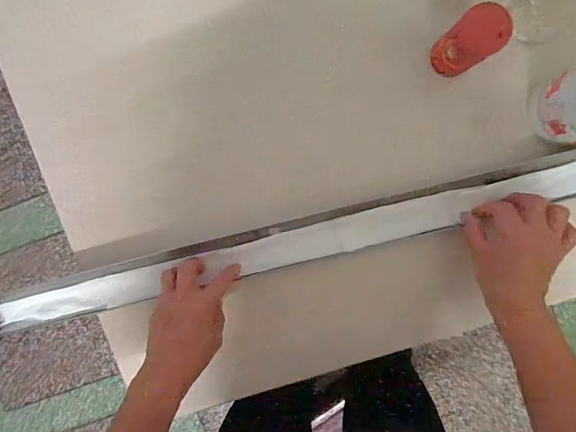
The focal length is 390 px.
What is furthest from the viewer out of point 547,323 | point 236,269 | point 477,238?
point 236,269

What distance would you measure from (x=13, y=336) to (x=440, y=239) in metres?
1.355

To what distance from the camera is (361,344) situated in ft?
1.627

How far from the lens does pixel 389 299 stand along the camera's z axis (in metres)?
0.503

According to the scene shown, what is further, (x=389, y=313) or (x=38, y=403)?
(x=38, y=403)

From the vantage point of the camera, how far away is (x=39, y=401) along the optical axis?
4.166 ft

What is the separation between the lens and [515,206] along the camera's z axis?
428 millimetres

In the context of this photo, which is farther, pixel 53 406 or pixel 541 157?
pixel 53 406

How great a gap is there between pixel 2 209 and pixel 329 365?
1.255 m

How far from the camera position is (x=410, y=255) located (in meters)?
0.504

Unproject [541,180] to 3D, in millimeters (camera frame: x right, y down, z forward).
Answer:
(295, -41, 474)

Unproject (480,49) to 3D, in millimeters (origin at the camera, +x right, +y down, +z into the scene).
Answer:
(190, -165, 400)

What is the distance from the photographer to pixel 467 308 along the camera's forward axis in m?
0.483

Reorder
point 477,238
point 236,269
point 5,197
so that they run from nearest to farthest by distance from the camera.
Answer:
1. point 477,238
2. point 236,269
3. point 5,197

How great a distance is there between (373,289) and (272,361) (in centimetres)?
15.4

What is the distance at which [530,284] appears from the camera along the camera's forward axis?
40.5 centimetres

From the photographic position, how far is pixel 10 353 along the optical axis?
4.124 ft

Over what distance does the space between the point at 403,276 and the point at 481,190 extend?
0.456 ft

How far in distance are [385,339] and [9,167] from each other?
130.4cm

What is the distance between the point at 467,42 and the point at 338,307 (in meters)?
0.328

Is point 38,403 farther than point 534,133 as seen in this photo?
Yes

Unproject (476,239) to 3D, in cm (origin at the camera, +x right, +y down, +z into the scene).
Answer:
(20.6, 2.6, 44.3)

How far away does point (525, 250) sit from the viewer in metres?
0.413
